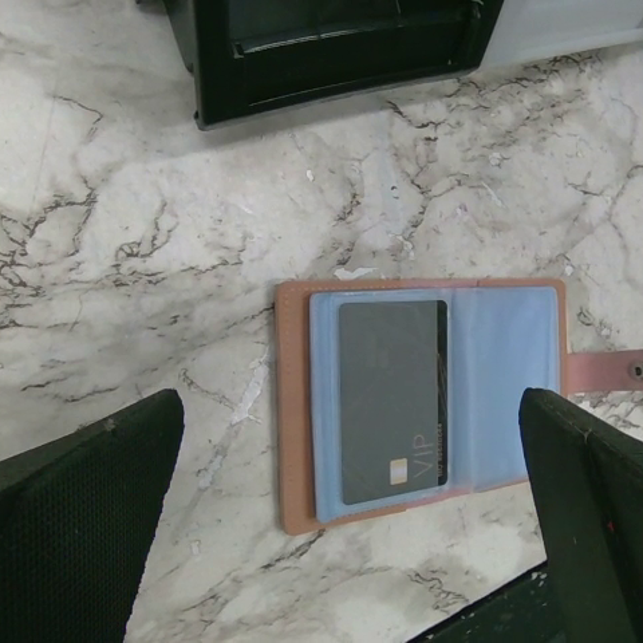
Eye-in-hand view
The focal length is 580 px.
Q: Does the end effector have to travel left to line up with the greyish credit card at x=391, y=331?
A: No
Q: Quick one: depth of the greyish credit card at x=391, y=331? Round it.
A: 25 cm
